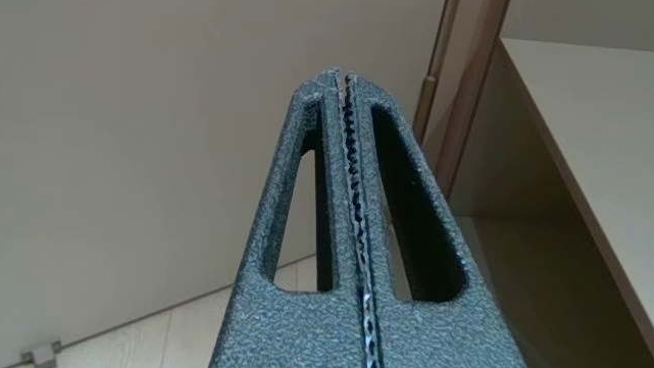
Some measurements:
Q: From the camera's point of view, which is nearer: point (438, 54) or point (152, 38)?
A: point (152, 38)
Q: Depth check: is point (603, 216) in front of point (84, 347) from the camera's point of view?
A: yes
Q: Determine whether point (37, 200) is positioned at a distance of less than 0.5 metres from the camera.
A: no
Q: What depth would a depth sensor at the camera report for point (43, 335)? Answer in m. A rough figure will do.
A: 0.91 metres
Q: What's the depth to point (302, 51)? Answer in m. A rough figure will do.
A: 0.84 metres
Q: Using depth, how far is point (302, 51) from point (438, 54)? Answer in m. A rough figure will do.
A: 0.23 metres
